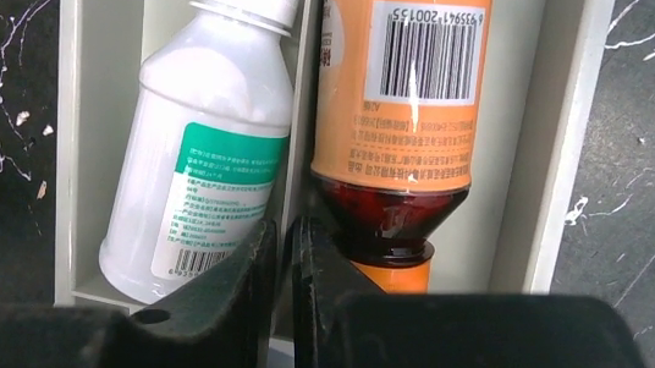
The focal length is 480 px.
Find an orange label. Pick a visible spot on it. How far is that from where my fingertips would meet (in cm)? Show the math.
Where the fingertips would meet: at (285, 226), depth ≈ 14.9 cm
Orange label: at (403, 45), depth ≈ 11.1 cm
Forward = object depth − fingertip depth = 11.1 − 14.9 = -3.8 cm
Right of the fingertips ≈ 3.0 cm
Down from the fingertips ≈ -4.6 cm
Total distance = √(forward² + right² + down²) = √((-3.8)² + 3.0² + (-4.6)²) = 6.7 cm
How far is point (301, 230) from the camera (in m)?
0.130
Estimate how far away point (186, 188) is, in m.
0.125
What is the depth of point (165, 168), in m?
0.126
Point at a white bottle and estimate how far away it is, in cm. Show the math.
Position in the image: (210, 125)
Edges: (136, 109), (284, 143)
Span in the image = √((284 − 136)² + (143 − 109)²) = 152 px
Actual span ≈ 4.1 cm
Depth = focal length × actual span / span in the image = 480 × 4.1 / 152 = 12.9 cm
